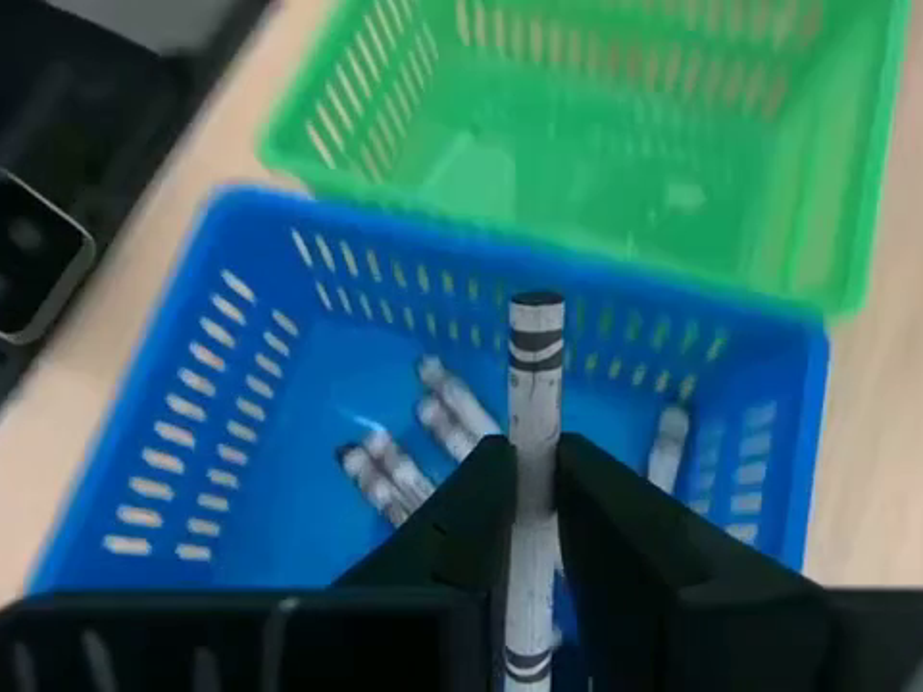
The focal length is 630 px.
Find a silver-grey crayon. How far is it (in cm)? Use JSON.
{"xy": [537, 308], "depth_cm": 9.6}
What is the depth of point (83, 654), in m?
0.034
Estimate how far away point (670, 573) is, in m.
0.061
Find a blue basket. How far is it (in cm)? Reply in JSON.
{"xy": [320, 291], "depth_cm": 18.9}
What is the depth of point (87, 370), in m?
0.206
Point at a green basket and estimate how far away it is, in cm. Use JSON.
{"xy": [652, 133], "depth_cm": 22.0}
